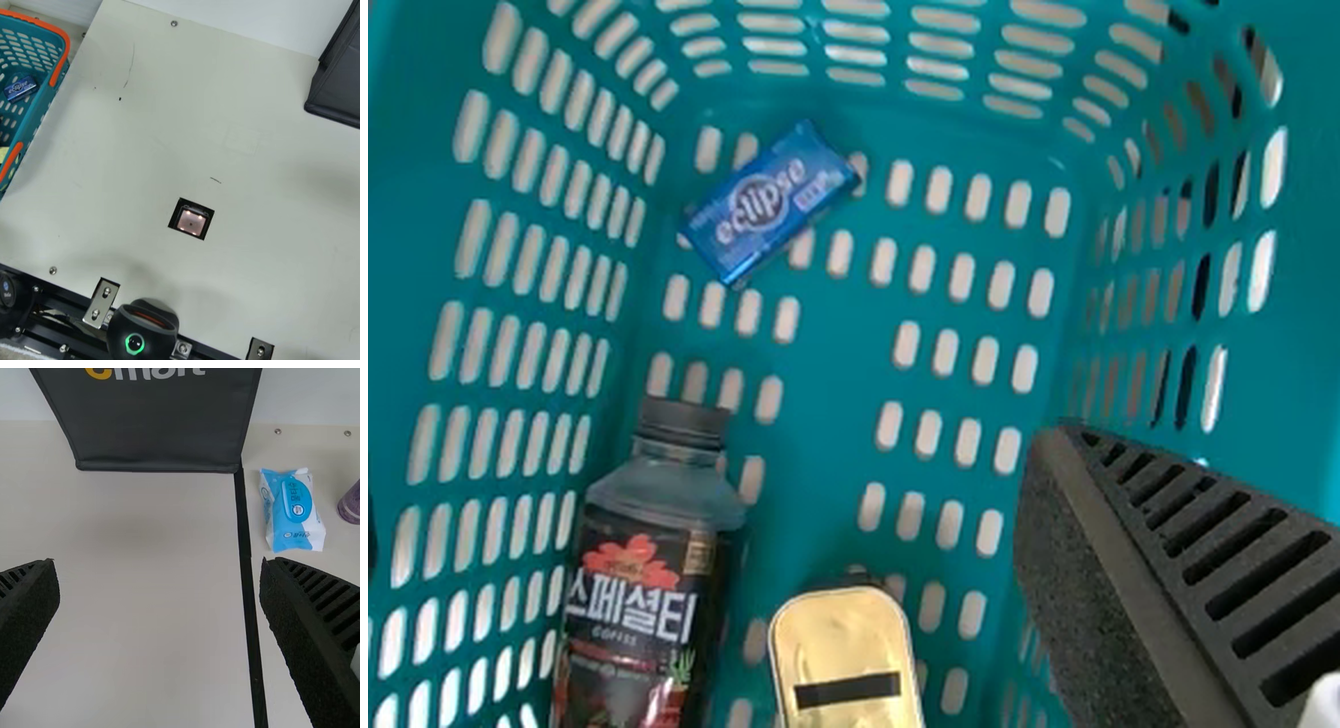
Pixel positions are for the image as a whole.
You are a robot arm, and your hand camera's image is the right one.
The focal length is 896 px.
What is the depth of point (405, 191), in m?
0.247
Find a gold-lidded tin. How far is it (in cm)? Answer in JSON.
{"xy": [851, 715], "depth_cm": 35.6}
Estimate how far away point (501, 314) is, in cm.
31.0
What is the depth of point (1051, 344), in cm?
39.8
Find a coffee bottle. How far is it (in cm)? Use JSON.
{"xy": [643, 614], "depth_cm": 34.8}
